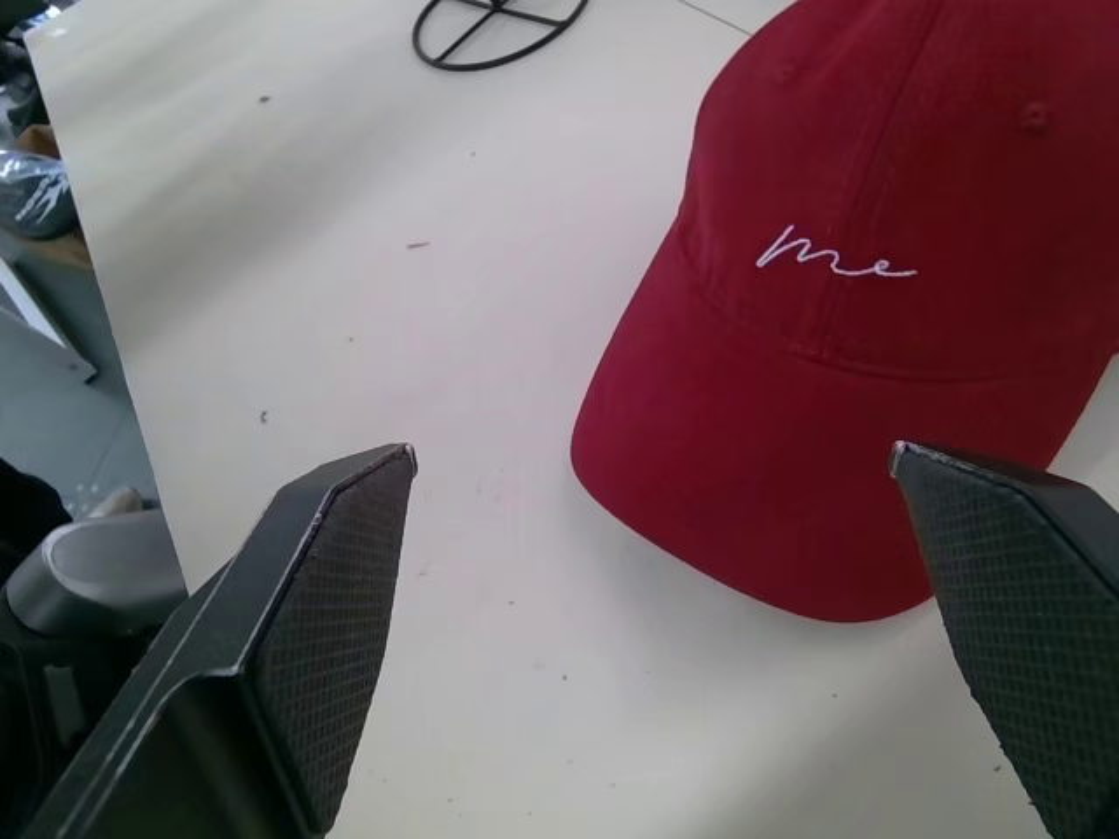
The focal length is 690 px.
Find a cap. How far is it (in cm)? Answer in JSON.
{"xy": [873, 331], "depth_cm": 18.4}
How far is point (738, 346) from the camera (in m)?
0.21
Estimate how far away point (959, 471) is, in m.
0.09
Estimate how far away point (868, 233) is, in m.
0.17
